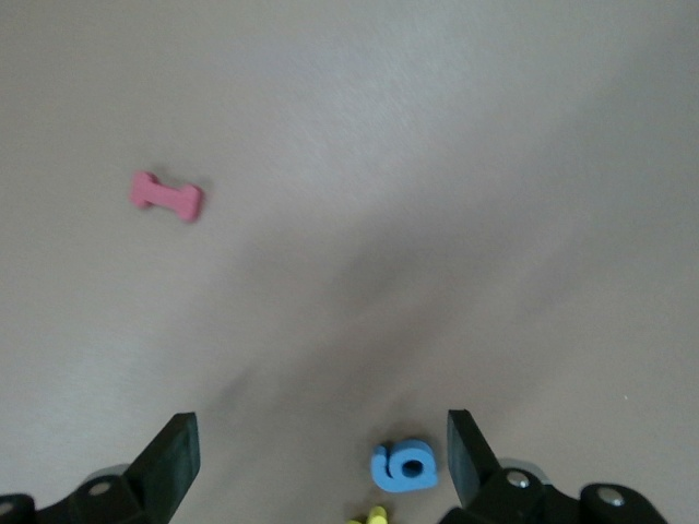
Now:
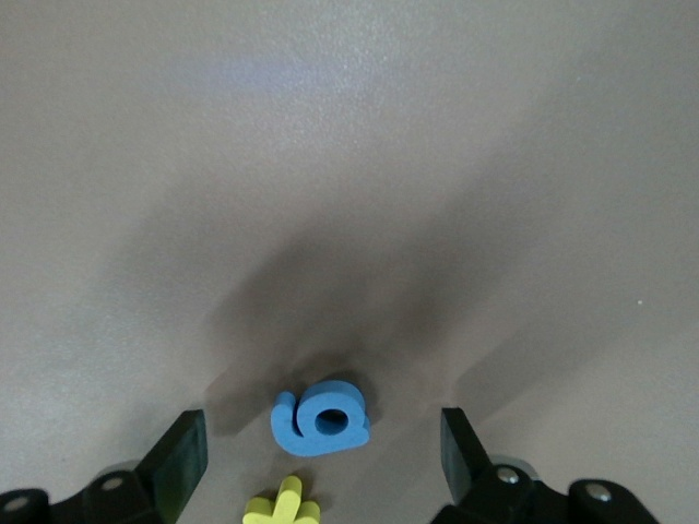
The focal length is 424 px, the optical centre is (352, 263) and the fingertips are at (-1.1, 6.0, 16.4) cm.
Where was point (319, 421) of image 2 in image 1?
[403, 468]
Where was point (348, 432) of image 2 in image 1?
[423, 477]
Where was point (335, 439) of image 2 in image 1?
[414, 481]
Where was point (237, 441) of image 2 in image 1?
[343, 478]
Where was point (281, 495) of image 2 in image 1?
[373, 519]
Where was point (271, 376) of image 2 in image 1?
[371, 434]
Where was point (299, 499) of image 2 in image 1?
[386, 522]
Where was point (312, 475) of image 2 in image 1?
[394, 507]
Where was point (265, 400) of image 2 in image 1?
[366, 450]
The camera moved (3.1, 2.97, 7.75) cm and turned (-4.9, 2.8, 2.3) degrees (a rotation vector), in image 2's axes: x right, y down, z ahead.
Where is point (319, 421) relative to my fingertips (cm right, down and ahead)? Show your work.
Match in image 1: (403, 468)
Lens distortion: small
Corrected for the turn = (403, 468) rotated by (4.9, -2.8, -2.3) degrees = (388, 422)
Parallax in x = 388 - 319 = 69 px
Pixels from centre = 388 - 352 = 36 px
Depth = (focal length * move right - pixels from centre * move ahead) / parallax = (424 * 3.1 - 36 * 7.75) / 69 = (1314.4 - 279) / 69 = 1035.4 / 69 = 15.0 cm
Right of the camera = (x - centre x) * depth / focal length = (319 - 352) * 15.0 / 424 = -1.2 cm
Down from the camera = (y - centre y) * depth / focal length = (421 - 263) * 15.0 / 424 = 5.6 cm
From the fingertips = (right, down, depth) - fingertips = (-1.2, 5.6, 15.0) - (-1.1, 6.0, 16.4) = (-0.1, -0.4, -1.4) cm
Would the fingertips close on that exact spot? yes
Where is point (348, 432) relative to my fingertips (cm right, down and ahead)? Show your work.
Match in image 1: (423, 477)
Lens distortion: small
Corrected for the turn = (423, 477) rotated by (4.9, -2.8, -2.3) degrees = (407, 430)
Parallax in x = 407 - 348 = 59 px
Pixels from centre = 407 - 352 = 55 px
Depth = (focal length * move right - pixels from centre * move ahead) / parallax = (424 * 3.1 - 55 * 7.75) / 59 = (1314.4 - 426.25) / 59 = 888.15 / 59 = 15.1 cm
Right of the camera = (x - centre x) * depth / focal length = (348 - 352) * 15.1 / 424 = -0.1 cm
Down from the camera = (y - centre y) * depth / focal length = (432 - 263) * 15.1 / 424 = 6.0 cm
From the fingertips = (right, down, depth) - fingertips = (-0.1, 6.0, 15.1) - (-1.1, 6.0, 16.4) = (1.0, 0.0, -1.3) cm
Would the fingertips close on that exact spot? yes
